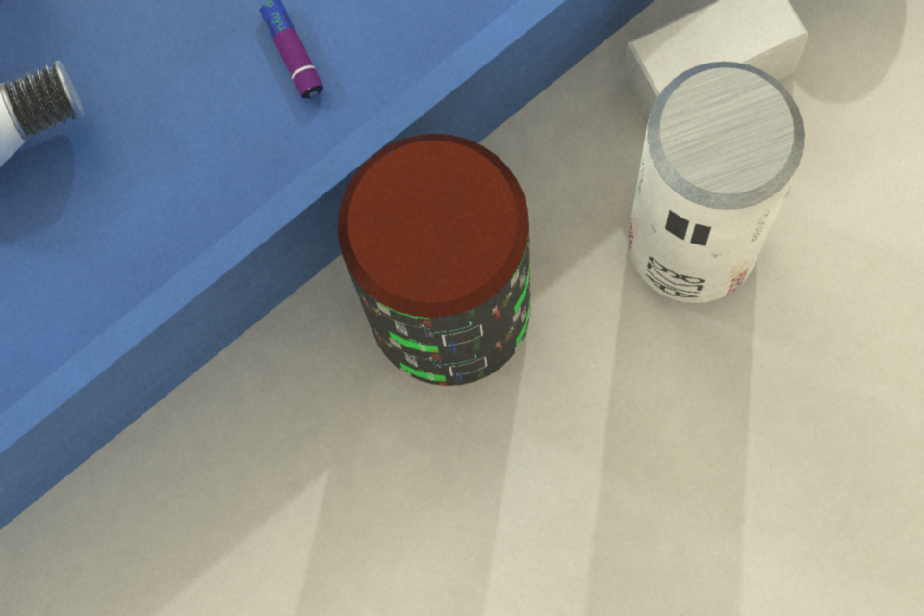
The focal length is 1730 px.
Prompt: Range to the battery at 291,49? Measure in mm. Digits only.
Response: 725

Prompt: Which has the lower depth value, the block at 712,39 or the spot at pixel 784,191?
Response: spot at pixel 784,191

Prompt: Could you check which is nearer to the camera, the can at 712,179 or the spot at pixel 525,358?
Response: can at 712,179

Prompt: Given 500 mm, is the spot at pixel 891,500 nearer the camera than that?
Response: no

